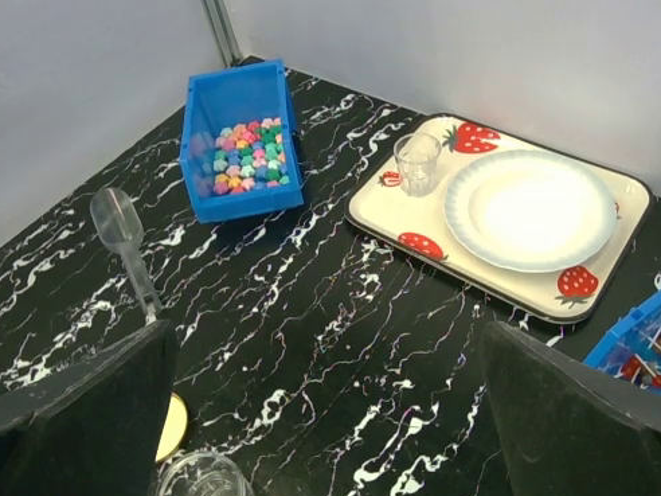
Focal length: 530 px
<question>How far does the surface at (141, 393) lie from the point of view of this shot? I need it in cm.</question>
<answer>12.2 cm.</answer>
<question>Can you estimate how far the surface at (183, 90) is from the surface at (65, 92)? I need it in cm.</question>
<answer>23.8 cm.</answer>
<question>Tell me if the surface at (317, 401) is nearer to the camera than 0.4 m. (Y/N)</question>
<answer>N.</answer>
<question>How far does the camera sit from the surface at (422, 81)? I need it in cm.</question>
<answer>83.5 cm.</answer>
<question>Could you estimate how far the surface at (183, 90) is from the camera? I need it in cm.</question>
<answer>105.2 cm.</answer>
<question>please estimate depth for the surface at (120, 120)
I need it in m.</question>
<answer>0.972 m.</answer>
